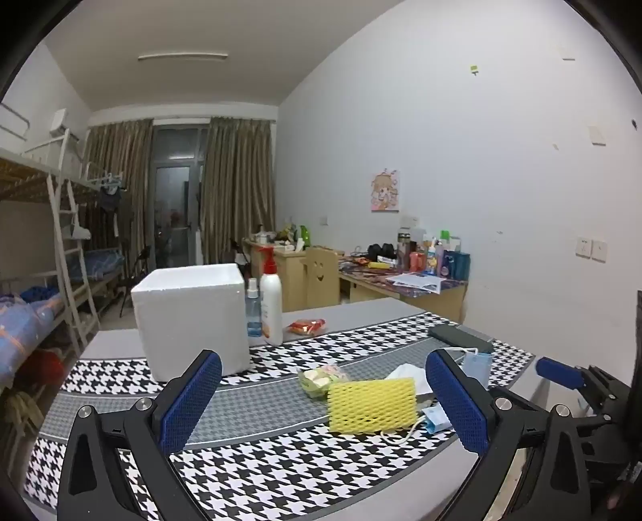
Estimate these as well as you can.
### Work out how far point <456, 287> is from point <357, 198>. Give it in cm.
About 123.9 centimetres

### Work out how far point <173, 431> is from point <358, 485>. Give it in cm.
About 22.1 centimetres

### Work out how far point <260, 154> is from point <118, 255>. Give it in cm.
About 270.8 centimetres

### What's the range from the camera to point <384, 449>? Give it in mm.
About 235 millimetres

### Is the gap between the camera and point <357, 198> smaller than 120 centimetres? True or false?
False

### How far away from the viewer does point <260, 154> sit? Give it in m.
About 3.597 metres

